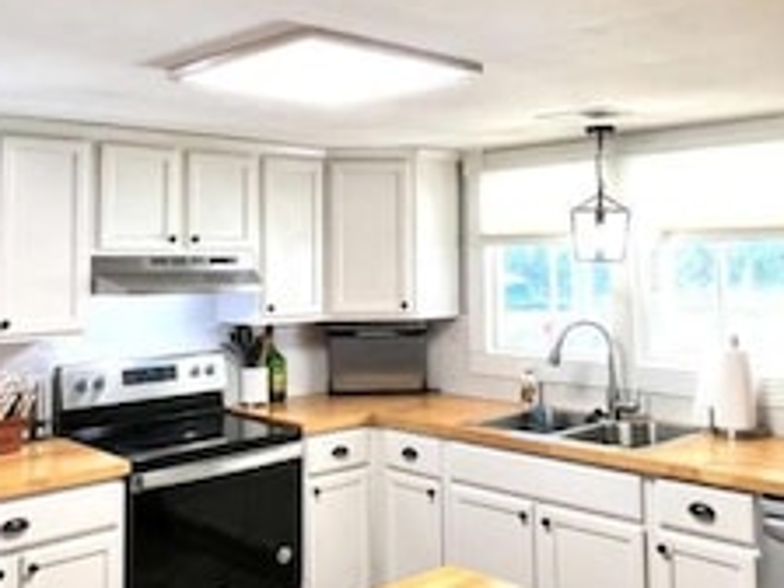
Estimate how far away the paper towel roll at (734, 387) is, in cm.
335.0
